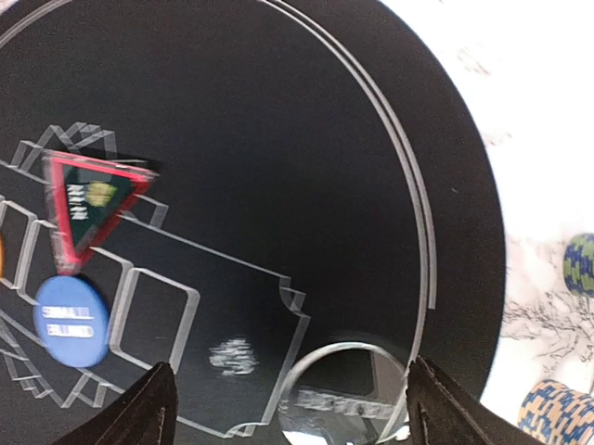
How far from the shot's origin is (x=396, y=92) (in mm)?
150

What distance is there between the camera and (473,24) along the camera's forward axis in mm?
160

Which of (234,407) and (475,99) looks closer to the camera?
(234,407)

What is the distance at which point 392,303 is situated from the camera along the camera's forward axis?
13.8cm

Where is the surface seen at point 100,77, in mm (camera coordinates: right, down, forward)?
(-109, -82, 150)

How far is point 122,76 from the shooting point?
15.0cm

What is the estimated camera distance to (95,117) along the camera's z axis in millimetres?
147

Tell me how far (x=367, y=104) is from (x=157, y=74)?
0.365 ft

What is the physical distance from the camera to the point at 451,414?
0.060 m

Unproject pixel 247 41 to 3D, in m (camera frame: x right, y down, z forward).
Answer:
(-0.023, -0.096, 0.152)

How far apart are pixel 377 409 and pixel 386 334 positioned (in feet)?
0.119

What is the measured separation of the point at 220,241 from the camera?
0.141m

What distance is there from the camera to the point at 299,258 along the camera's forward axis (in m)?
0.140

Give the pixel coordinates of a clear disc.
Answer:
(345, 398)

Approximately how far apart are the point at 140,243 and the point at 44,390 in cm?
11.6

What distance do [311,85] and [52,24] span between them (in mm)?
196
